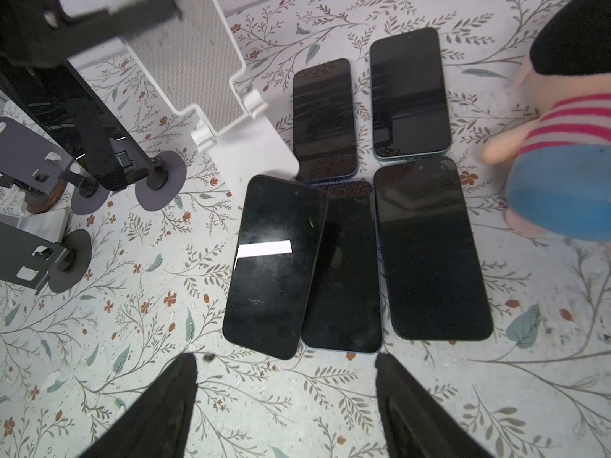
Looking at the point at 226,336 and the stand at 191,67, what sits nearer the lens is the stand at 191,67.
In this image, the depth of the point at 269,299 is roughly 228 mm.
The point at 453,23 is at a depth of 294 mm.
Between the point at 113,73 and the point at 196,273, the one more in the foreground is the point at 196,273.
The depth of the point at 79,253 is 340 mm.
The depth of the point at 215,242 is 290 mm.
